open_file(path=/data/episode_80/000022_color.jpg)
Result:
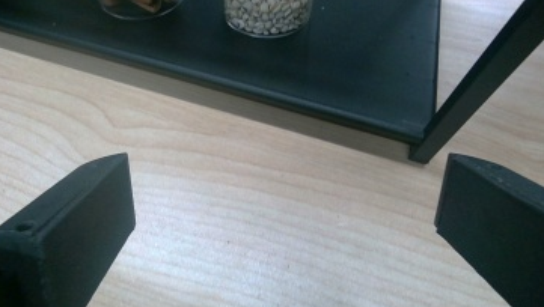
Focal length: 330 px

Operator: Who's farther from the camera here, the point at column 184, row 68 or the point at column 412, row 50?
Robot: the point at column 412, row 50
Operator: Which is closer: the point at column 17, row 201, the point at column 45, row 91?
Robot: the point at column 17, row 201
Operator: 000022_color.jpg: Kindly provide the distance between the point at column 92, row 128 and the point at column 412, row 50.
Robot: roughly 8.3 inches
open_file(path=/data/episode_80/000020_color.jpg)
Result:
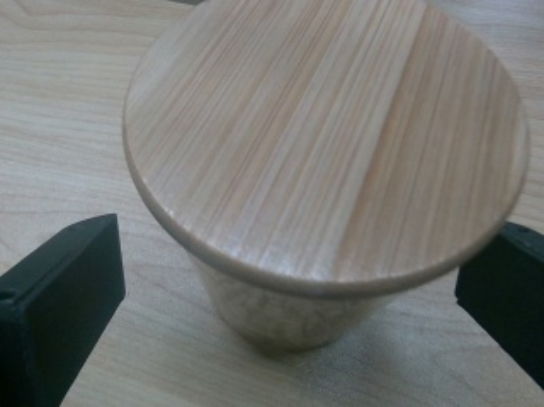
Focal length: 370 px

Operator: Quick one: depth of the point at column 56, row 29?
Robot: roughly 7.6 inches
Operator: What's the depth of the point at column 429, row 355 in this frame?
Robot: roughly 5.0 inches
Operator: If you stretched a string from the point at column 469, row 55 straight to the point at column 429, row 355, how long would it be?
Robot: roughly 3.9 inches
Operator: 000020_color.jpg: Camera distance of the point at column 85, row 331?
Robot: roughly 2.9 inches
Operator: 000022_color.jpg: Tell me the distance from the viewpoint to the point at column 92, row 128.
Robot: roughly 7.4 inches
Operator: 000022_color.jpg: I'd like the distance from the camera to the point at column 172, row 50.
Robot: roughly 8.3 inches
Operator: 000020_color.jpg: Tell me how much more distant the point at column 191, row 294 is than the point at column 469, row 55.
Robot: roughly 2.5 inches
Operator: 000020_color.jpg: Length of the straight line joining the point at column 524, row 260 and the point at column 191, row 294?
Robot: roughly 3.9 inches
